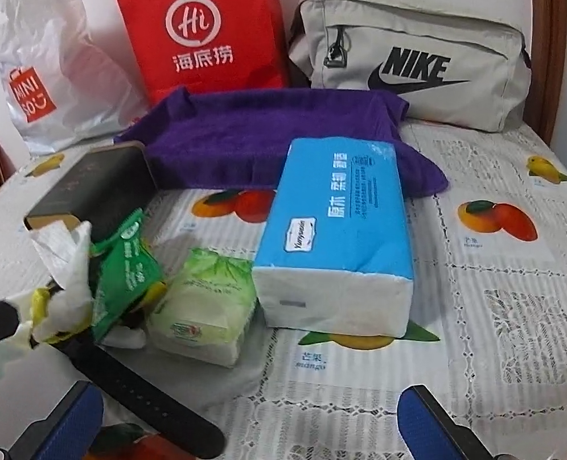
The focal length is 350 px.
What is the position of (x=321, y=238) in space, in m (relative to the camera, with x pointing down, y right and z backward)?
(0.004, 0.021, -0.193)

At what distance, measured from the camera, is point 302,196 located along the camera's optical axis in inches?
8.93

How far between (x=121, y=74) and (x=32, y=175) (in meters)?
0.23

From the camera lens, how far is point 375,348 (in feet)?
0.66

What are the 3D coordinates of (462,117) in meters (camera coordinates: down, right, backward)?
(-0.167, 0.255, -0.438)

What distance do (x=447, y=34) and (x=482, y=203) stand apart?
271 millimetres

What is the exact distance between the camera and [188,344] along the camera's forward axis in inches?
7.17

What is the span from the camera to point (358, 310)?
193 millimetres

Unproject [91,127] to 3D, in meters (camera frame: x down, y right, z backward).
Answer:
(-0.183, -0.311, -0.507)

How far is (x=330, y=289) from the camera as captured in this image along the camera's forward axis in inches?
7.36

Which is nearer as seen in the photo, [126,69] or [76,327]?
[76,327]

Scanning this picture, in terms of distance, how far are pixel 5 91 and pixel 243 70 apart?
43.3 centimetres

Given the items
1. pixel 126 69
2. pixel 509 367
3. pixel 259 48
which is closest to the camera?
pixel 509 367

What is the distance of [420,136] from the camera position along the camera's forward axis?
41.8cm

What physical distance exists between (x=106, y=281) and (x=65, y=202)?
112 mm

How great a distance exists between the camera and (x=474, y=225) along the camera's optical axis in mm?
280

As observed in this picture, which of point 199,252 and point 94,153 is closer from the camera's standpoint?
point 199,252

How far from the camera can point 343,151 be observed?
26.5 cm

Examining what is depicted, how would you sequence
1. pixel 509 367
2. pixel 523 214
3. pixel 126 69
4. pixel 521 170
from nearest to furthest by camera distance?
pixel 509 367
pixel 523 214
pixel 521 170
pixel 126 69

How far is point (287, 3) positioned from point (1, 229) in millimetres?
578

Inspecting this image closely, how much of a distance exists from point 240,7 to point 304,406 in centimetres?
50.7

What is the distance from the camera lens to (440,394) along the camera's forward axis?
0.17 meters

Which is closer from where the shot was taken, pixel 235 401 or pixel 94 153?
pixel 235 401
